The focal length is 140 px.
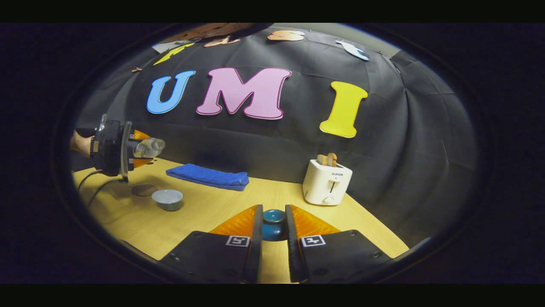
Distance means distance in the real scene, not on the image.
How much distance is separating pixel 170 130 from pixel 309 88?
730 millimetres

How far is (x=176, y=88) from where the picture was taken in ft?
1.609

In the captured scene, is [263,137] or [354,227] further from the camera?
[263,137]

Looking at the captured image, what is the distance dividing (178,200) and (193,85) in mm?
600

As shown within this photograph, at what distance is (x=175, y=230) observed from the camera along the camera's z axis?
183 millimetres

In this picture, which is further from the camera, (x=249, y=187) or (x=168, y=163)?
(x=168, y=163)

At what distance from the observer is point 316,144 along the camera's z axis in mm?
551

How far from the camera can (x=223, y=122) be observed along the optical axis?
0.548 metres

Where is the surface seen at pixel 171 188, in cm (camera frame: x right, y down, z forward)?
(-36.1, 12.7, 36.9)

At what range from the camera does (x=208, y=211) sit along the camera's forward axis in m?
0.300

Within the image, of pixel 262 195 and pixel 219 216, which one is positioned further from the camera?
pixel 262 195

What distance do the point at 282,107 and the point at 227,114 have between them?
240 millimetres

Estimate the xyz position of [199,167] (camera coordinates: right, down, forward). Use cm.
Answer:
(-37.6, 5.9, 61.7)

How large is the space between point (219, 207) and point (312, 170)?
327 mm

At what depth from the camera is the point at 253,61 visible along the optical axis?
494 millimetres

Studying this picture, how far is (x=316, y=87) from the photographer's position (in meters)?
0.502

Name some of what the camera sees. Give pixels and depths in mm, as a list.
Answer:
- blue lid (273,224): 115 mm

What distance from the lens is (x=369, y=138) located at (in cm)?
50.5
